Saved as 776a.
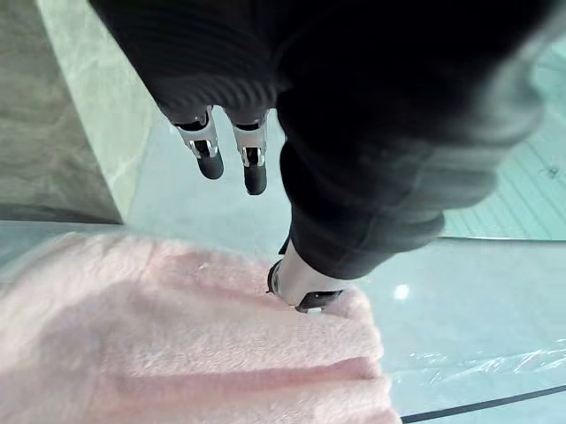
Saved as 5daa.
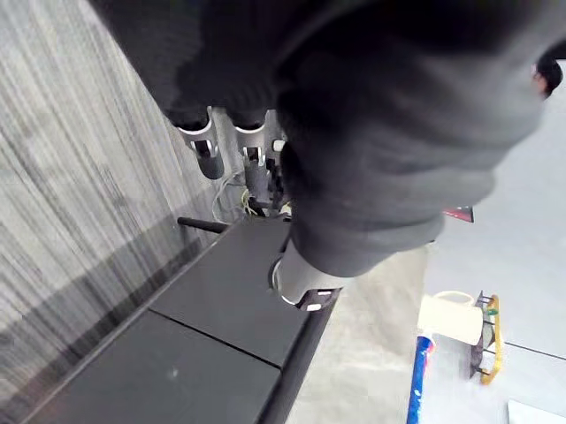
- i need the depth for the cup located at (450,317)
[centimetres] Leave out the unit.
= 53.1
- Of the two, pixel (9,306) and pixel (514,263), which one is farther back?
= pixel (514,263)
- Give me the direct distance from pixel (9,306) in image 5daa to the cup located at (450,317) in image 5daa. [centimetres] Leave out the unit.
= 89.0
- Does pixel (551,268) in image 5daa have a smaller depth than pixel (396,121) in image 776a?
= No.
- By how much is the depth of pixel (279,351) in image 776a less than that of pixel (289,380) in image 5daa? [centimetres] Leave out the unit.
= 19.1
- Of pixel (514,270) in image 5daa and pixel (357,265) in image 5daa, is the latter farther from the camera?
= No.
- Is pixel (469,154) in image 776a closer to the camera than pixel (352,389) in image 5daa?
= Yes.
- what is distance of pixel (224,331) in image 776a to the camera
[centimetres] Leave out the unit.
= 20.6
